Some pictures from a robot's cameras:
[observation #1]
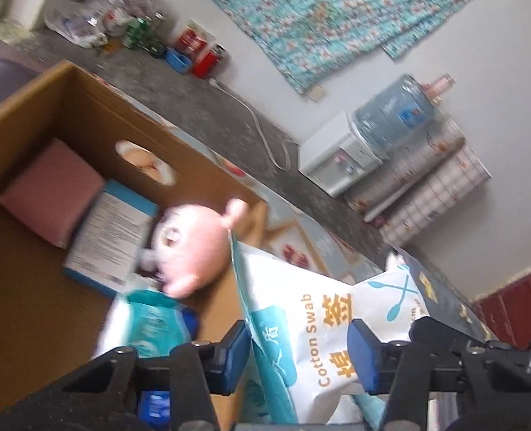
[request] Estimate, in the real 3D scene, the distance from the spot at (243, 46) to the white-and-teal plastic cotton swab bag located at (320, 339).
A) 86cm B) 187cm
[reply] B) 187cm
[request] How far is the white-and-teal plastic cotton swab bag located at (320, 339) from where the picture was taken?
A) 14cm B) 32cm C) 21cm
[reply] A) 14cm
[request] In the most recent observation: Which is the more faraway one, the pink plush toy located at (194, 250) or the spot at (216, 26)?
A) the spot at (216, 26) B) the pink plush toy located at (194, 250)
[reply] A) the spot at (216, 26)
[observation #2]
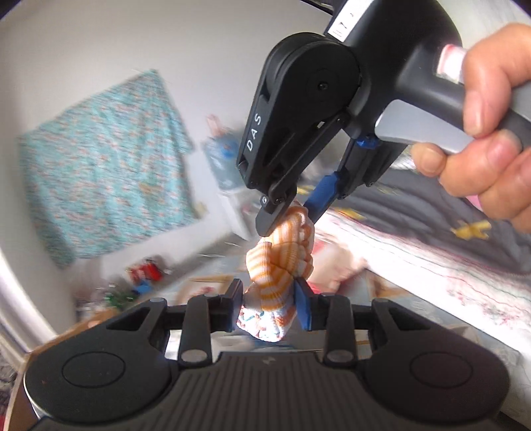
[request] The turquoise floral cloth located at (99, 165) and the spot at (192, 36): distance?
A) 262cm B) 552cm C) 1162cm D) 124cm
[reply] D) 124cm
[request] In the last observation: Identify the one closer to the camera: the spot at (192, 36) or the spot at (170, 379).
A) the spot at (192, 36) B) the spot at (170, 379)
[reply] B) the spot at (170, 379)
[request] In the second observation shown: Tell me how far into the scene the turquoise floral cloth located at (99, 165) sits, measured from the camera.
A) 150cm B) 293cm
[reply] A) 150cm
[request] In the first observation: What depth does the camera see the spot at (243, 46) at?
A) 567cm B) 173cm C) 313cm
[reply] B) 173cm
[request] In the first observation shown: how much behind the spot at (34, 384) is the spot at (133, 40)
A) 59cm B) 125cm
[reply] B) 125cm
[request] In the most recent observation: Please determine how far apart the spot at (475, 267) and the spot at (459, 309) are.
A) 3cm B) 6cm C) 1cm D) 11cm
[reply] B) 6cm
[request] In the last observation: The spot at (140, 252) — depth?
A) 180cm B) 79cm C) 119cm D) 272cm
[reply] A) 180cm
